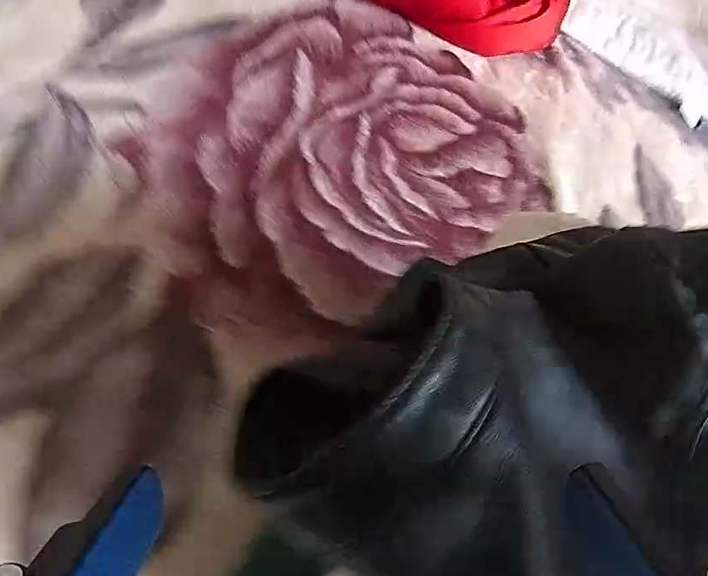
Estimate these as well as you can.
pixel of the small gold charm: not in frame
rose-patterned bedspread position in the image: [357, 150]
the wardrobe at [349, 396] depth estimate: not in this picture
